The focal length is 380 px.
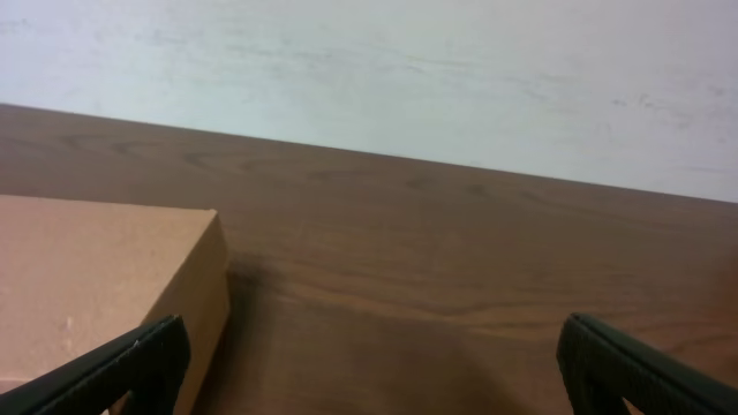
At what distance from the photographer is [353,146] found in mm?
618

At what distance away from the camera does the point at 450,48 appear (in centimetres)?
52.5

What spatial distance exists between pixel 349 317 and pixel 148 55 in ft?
1.771

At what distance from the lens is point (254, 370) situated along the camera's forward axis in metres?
0.269

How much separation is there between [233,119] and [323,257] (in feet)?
1.161

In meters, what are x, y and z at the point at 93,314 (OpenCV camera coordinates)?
(-0.128, 0.051, 0.174)

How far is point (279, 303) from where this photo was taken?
325mm

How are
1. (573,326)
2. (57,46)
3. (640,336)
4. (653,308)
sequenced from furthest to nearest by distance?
(57,46) → (653,308) → (640,336) → (573,326)

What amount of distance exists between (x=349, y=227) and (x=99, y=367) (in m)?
0.370

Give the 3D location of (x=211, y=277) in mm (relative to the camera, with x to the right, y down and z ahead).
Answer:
(-104, 49, 253)

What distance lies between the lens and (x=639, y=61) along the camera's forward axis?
51.0cm

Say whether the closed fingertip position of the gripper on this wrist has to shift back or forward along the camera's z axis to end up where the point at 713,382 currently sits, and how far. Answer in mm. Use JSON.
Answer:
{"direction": "back", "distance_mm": 35}

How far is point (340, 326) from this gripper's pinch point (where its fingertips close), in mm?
226

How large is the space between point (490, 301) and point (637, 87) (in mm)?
410

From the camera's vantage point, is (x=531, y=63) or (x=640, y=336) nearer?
(x=640, y=336)

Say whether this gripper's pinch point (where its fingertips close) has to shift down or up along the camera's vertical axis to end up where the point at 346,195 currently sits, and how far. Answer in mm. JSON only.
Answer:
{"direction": "up", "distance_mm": 48}

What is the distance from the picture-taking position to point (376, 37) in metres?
0.528

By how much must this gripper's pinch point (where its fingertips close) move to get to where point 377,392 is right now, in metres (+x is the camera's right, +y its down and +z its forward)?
(0.009, 0.097, 0.168)

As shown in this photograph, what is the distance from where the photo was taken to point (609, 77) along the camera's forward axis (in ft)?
1.715

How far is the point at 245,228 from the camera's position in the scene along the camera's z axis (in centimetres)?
41.5

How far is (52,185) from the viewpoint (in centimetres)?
45.6

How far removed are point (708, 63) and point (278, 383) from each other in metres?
0.661

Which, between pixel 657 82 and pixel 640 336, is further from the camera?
pixel 657 82

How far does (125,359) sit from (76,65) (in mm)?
737

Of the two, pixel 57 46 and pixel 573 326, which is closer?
pixel 573 326

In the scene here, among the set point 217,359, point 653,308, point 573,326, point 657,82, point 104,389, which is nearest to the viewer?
point 104,389

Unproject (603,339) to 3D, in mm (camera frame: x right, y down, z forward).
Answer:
(50, 28, 78)
